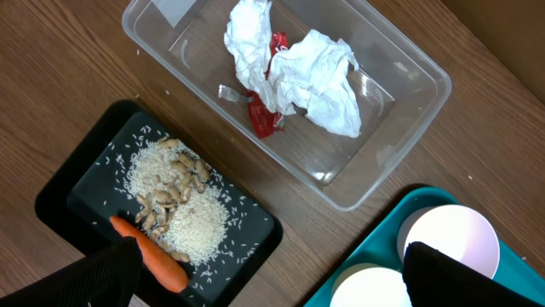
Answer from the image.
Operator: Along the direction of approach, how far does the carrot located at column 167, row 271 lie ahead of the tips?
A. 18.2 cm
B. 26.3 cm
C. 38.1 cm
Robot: A
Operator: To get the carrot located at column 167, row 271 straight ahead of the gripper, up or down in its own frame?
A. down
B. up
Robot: A
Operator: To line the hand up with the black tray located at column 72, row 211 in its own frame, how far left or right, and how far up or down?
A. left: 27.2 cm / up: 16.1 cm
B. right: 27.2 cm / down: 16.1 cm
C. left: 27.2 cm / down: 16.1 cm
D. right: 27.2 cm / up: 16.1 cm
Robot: C
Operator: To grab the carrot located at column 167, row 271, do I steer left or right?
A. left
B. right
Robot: A
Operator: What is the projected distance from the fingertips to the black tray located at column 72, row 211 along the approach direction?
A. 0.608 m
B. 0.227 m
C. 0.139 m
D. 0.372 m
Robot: B
